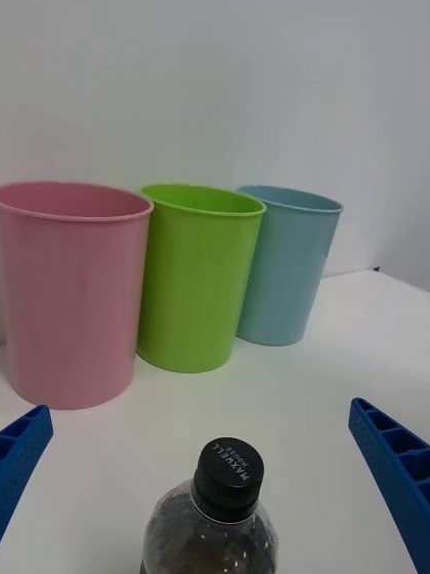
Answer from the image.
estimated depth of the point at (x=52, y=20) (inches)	16.9
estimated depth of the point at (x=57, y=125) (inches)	18.5
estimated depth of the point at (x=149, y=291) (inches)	19.8
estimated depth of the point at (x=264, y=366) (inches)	22.9
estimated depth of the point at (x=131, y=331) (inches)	18.2
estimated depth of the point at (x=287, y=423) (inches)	18.5
